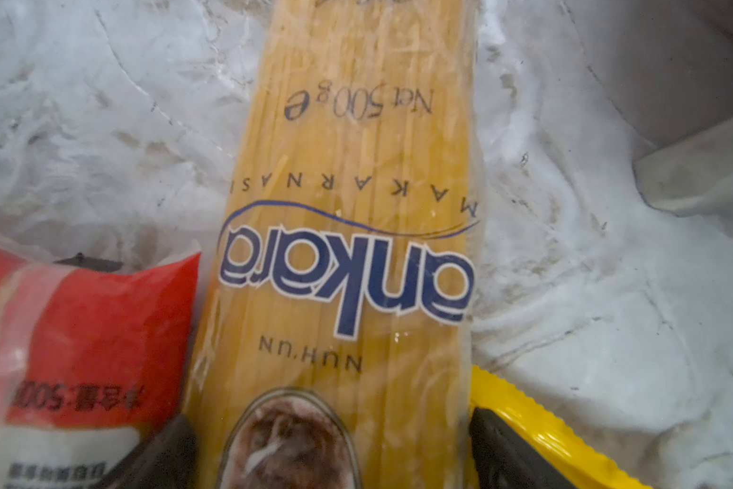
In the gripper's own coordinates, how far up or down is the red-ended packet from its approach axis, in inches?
1.2 up
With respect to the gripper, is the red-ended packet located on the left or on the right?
left
